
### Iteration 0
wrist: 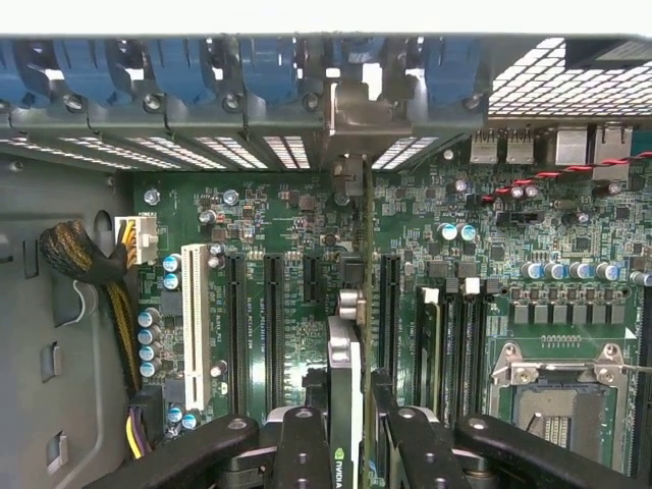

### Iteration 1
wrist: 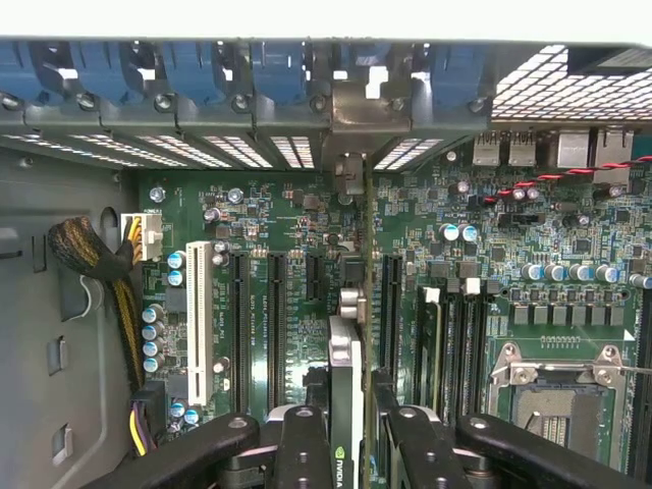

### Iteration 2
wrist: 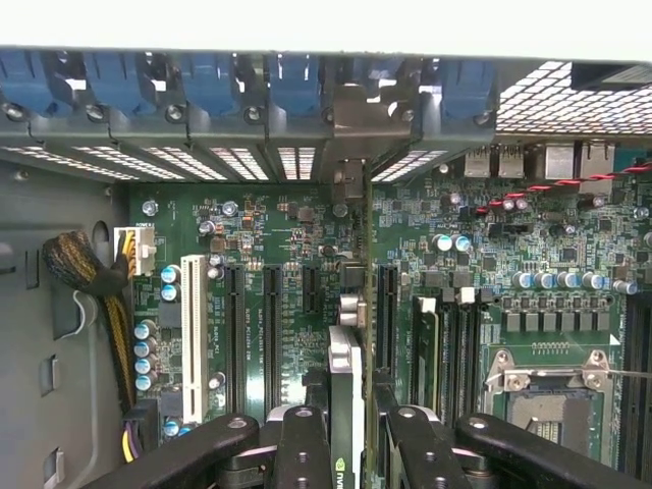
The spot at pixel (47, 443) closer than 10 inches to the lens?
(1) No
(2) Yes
2

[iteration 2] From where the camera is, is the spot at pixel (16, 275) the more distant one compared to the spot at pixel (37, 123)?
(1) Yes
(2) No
1

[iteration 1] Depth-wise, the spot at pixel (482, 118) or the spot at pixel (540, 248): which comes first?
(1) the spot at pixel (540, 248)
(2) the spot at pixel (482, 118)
2

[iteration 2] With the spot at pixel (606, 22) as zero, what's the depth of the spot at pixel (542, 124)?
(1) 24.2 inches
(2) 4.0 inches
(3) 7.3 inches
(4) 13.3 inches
2

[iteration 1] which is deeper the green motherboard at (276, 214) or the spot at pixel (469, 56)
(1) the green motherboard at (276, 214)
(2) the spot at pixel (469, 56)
1

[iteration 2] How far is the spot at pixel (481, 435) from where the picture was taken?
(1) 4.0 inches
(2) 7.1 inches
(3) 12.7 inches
1

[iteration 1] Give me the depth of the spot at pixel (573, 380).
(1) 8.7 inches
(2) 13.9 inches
1

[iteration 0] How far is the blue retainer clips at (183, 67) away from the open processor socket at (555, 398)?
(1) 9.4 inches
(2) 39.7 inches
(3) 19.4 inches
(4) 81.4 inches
1

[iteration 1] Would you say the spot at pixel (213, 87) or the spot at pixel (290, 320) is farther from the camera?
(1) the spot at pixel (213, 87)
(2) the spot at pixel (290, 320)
2

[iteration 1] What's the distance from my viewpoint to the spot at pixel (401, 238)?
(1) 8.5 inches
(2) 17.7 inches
1

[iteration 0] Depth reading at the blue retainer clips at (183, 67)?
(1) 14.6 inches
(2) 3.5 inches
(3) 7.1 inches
2

